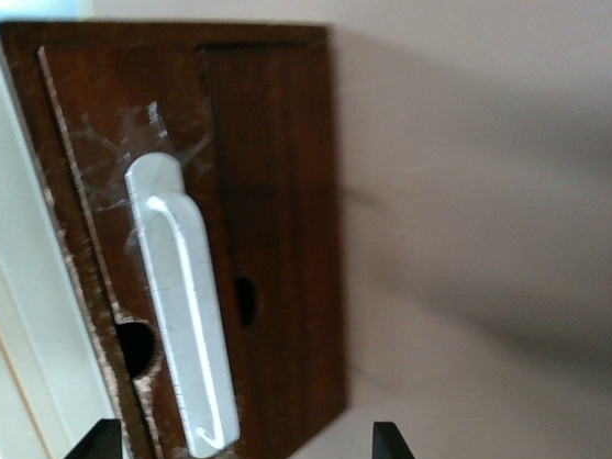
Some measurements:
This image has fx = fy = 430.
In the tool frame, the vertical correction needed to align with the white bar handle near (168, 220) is 6.6 cm up.
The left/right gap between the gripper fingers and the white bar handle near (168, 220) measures 4.8 cm left.
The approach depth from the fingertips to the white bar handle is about 9.2 cm.
